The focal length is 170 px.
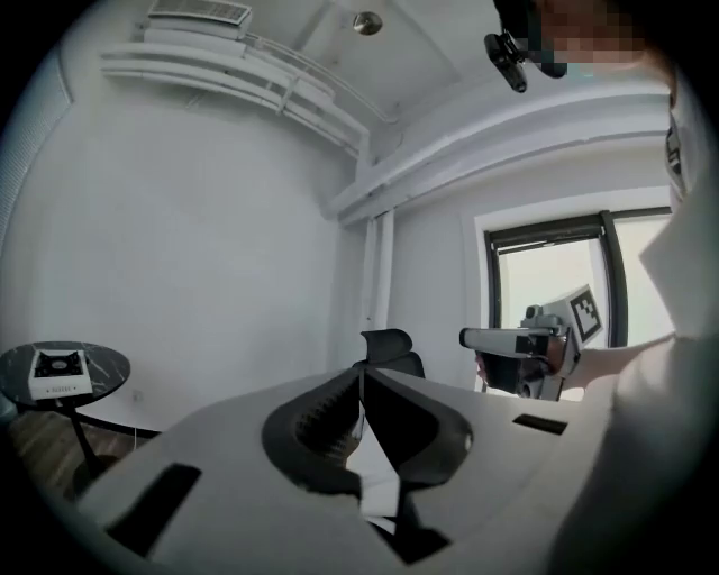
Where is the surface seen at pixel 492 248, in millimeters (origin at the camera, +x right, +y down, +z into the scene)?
(1030, -290, 1104)

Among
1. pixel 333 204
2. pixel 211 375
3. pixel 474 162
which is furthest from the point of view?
pixel 333 204

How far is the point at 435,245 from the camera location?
1.222 metres

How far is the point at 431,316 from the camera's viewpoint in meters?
1.158

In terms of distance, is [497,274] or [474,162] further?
[497,274]

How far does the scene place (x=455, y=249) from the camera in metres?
1.091

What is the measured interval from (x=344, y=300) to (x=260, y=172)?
1430 millimetres

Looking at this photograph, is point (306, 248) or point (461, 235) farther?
point (306, 248)

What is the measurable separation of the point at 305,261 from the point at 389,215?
2.731 ft

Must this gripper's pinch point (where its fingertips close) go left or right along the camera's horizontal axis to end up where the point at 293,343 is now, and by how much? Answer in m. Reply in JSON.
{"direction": "left", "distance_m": 0.560}

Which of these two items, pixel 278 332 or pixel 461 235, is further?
pixel 278 332

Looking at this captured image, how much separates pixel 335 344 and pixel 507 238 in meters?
1.753

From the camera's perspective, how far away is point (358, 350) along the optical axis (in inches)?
57.80

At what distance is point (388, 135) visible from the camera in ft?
4.948

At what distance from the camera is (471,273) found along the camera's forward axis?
983 millimetres

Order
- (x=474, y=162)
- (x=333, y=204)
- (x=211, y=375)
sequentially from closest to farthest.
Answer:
(x=474, y=162), (x=211, y=375), (x=333, y=204)

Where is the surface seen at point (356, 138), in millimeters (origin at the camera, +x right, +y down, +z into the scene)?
(-31, -1496, 1399)

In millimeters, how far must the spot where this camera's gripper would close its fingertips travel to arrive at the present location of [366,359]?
704

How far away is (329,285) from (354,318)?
0.442m

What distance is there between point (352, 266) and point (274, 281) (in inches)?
31.72

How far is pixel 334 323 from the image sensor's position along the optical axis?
62.62 inches

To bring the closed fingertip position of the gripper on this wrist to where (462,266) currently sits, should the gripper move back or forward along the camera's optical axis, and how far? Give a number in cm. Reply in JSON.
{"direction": "forward", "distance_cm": 92.9}

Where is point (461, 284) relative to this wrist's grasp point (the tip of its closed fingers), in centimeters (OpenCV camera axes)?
(66.6, -6.2, 92.0)

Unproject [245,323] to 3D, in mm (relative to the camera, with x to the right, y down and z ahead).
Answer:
(-842, 281, 1098)

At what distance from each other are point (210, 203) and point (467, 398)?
160.3 cm

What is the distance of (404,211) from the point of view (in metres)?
1.475

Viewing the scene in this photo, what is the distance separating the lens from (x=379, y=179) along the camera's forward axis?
1021 millimetres
